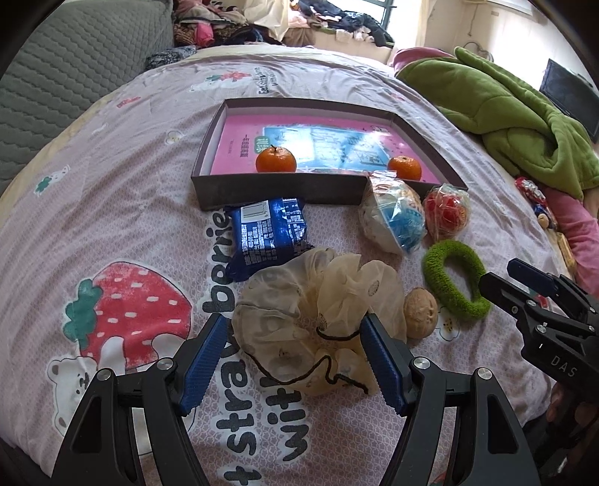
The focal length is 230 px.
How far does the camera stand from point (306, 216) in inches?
7.71

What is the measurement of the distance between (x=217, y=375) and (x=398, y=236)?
14.5 centimetres

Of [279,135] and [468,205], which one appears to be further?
[279,135]

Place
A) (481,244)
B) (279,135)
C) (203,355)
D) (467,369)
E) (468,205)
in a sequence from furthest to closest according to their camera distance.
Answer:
1. (279,135)
2. (481,244)
3. (468,205)
4. (467,369)
5. (203,355)

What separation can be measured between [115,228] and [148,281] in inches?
3.23

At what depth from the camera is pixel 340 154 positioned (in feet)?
0.863

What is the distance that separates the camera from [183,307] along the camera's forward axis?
137 millimetres

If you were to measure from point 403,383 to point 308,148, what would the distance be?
26.7 centimetres

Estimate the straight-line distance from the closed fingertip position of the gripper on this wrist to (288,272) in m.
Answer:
0.026

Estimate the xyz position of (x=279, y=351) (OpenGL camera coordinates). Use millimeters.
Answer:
(-8, -50, -114)

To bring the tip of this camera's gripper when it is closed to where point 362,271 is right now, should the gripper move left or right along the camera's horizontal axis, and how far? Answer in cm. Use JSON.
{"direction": "right", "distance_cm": 3.5}

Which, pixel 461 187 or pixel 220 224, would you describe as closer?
pixel 220 224

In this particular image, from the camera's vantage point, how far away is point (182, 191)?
0.202m

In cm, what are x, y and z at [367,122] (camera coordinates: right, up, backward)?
(12.6, 23.6, -34.3)

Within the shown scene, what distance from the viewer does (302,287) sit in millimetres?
128

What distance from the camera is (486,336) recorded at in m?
0.148

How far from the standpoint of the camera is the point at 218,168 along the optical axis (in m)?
0.225

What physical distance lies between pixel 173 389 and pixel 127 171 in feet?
0.865

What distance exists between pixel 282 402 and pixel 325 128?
1.111 feet

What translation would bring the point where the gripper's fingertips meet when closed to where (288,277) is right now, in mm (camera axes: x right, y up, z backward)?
(-4, 22, -3)

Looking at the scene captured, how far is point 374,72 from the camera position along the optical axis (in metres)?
0.608

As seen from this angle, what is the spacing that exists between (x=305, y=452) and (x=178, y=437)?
0.303 feet

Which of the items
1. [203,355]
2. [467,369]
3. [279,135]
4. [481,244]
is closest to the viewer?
[203,355]

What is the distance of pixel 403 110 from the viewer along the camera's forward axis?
1.389 ft

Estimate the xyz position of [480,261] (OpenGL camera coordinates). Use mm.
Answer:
(172, -4, -166)

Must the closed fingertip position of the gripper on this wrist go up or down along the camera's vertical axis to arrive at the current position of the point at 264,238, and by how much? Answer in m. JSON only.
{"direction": "up", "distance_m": 0.047}
